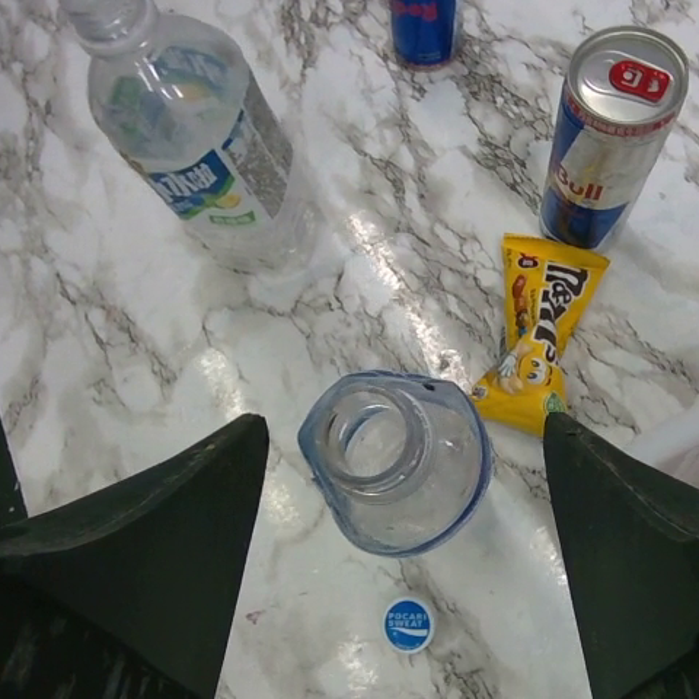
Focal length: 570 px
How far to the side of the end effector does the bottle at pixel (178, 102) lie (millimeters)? Just about 94 mm to the left.
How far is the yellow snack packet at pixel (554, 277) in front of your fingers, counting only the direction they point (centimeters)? Looks like 16.6 cm.
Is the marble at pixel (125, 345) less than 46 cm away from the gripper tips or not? Yep.
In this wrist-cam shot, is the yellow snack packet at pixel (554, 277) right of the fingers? Yep.
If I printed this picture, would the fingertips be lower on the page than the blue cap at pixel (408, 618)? Nope.
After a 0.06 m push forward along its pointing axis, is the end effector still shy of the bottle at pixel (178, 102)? Yep.
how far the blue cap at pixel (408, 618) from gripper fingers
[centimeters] roughly 19.7 cm
